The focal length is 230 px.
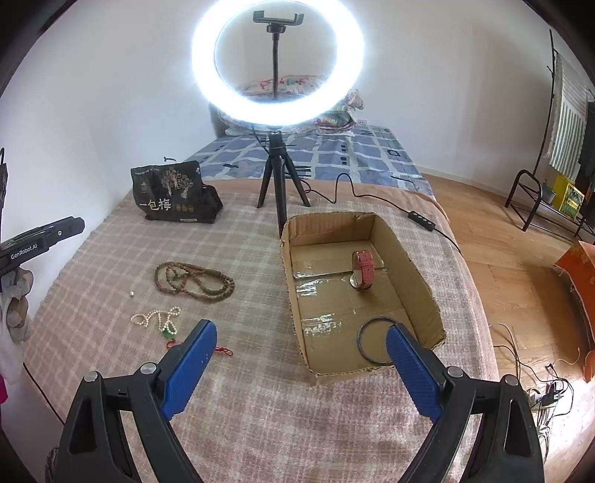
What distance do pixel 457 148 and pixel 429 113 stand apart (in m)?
0.36

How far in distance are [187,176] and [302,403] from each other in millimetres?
456

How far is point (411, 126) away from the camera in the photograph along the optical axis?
4.239ft

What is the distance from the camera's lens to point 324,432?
0.20 m

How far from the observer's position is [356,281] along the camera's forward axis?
342mm

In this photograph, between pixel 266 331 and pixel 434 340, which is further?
pixel 266 331

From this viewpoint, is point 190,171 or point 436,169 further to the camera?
point 436,169

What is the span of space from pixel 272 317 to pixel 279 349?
1.96 inches

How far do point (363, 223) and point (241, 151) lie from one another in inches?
27.72

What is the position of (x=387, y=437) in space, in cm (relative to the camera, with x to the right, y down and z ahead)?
(10.0, 20.1, 18.4)

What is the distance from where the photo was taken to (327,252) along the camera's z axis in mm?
396

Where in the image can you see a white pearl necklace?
[162,318]

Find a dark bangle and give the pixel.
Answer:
[368,334]

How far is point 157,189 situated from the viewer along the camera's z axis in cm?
44.7

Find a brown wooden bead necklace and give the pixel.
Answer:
(193, 278)

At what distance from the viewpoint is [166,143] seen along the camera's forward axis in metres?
0.75

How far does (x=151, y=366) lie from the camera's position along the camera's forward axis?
2.62 inches

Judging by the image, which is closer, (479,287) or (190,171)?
(190,171)

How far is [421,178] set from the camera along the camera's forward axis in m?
0.69

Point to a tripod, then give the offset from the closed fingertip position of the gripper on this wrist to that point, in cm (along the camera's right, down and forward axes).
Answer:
(277,185), offset (-4.1, -16.9, 27.7)

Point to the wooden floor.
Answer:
[520, 278]

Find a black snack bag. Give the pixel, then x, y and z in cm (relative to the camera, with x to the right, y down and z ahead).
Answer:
(171, 195), at (-29.3, -14.5, 45.4)

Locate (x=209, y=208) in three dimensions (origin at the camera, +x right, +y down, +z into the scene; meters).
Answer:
(-0.195, -0.108, 0.467)
